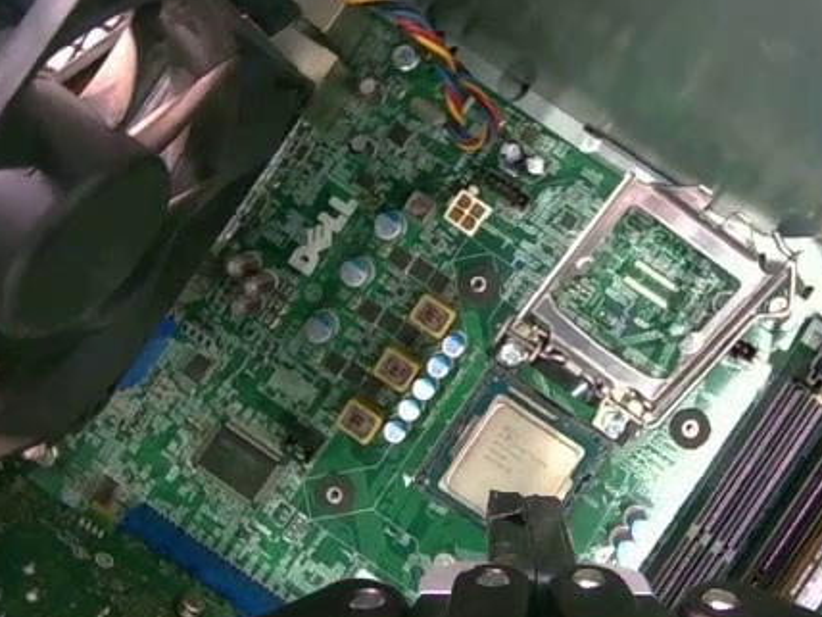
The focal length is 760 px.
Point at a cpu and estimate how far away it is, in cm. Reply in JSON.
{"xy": [515, 452], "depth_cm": 21.7}
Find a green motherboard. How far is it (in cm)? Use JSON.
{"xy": [281, 398], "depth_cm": 22.5}
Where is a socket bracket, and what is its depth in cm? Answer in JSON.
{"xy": [646, 283], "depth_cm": 22.5}
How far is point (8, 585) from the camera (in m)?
0.170
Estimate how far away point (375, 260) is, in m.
0.226
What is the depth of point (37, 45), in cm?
8.4
